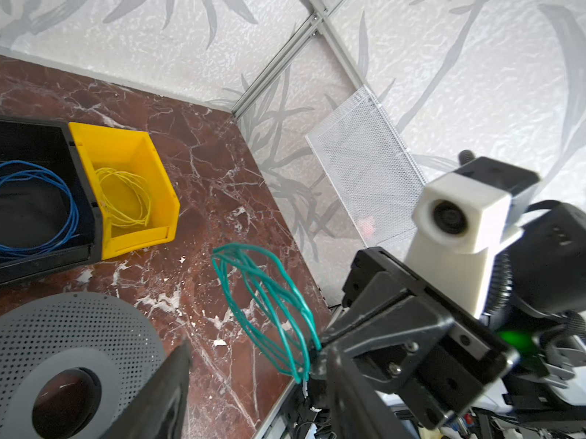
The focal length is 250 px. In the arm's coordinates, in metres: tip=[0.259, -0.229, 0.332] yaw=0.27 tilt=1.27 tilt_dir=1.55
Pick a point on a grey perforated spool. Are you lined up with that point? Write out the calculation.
Grey perforated spool: pixel (69, 330)
Spot straight below the gripper: (60, 411)
Error right in the image ≈ -0.031 m, after correcting for the viewing angle (in raw pixels, the point is right of the landing spot)
Error up in the image ≈ 0.061 m
Image right, in the arm's axes = (cos(yaw), sin(yaw)) = (cos(0.27), sin(0.27)) = (0.964, 0.267)
Image up, in the arm's axes = (-sin(yaw), cos(yaw)) = (-0.267, 0.964)
Move = error right × image right + error up × image up = -0.031 × (0.964, 0.267) + 0.061 × (-0.267, 0.964) = (-0.046, 0.051) m
Goal = tip + move = (0.259, -0.229) + (-0.046, 0.051) = (0.213, -0.178) m
Distance to move = √((-0.046)² + 0.051²) = 0.069 m
Lined up (within 0.02 m)? 0.069 ≥ 0.02, so no
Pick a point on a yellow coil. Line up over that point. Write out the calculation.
Yellow coil: pixel (135, 182)
Spot straight below the gripper: (60, 411)
Error right in the image ≈ -0.023 m, after correcting for the viewing angle (in raw pixels, the point is right of the landing spot)
Error up in the image ≈ 0.312 m
Image right, in the arm's axes = (cos(yaw), sin(yaw)) = (cos(0.27), sin(0.27)) = (0.964, 0.267)
Image up, in the arm's axes = (-sin(yaw), cos(yaw)) = (-0.267, 0.964)
Move = error right × image right + error up × image up = -0.023 × (0.964, 0.267) + 0.312 × (-0.267, 0.964) = (-0.105, 0.295) m
Goal = tip + move = (0.259, -0.229) + (-0.105, 0.295) = (0.154, 0.066) m
Distance to move = √((-0.105)² + 0.295²) = 0.313 m
Already lined up (within 0.02 m)? 0.313 ≥ 0.02, so no
